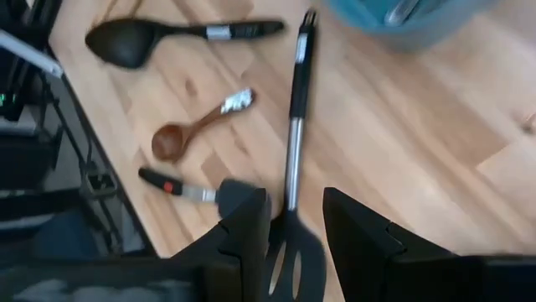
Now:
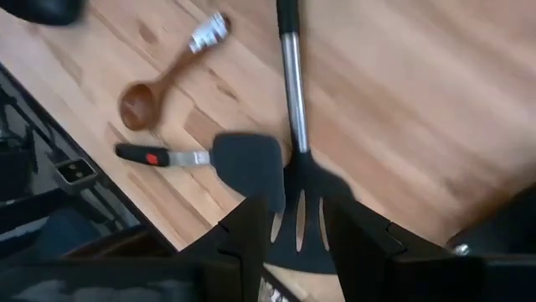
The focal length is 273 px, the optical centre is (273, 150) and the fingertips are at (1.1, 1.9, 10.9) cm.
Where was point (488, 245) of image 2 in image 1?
out of view
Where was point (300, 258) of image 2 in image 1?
[271, 300]
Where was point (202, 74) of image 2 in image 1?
[224, 129]
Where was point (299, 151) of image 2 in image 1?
[287, 208]
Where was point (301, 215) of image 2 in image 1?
[279, 265]
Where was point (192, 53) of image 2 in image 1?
[220, 112]
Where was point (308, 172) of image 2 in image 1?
[292, 227]
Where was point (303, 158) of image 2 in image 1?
[290, 214]
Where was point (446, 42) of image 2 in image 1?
[410, 149]
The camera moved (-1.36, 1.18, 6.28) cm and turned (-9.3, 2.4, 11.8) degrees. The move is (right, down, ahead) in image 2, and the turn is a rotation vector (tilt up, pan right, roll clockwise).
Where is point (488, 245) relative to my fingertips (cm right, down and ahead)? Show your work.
Same point in image 1: out of view, so can't triangulate
Estimated depth: about 21.0 cm
Right of the camera: about 16.8 cm
Down from the camera: about 7.4 cm
Offset = (right, down, depth) - fingertips = (16.8, 7.4, 21.0) - (1.1, 1.9, 10.9) = (15.7, 5.5, 10.1) cm
Is that point where the fingertips would close? no
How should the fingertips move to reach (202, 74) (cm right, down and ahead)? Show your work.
Same point in image 1: (224, 129)
Lens distortion: small
With the camera's turn undone = (224, 129) rotated by (9.3, -2.4, -11.8) degrees = (203, 96)
Disparity in y = 96 - 74 = 22 px
Pixels from centre = 96 - 150 = -54 px
Depth = (focal length * move down - pixels from centre * move ahead) / disparity = (273 * 1.18 - (-54) * 6.28) / 22 = (322.14 - (-339.12)) / 22 = 661.26 / 22 = 30.1 cm
Right of the camera = (x - centre x) * depth / focal length = (202 - 273) * 30.1 / 273 = -7.8 cm
Down from the camera = (y - centre y) * depth / focal length = (74 - 150) * 30.1 / 273 = -8.4 cm
Offset = (right, down, depth) - fingertips = (-7.8, -8.4, 30.1) - (1.1, 1.9, 10.9) = (-8.9, -10.3, 19.2) cm
Is that point where the fingertips would close? no
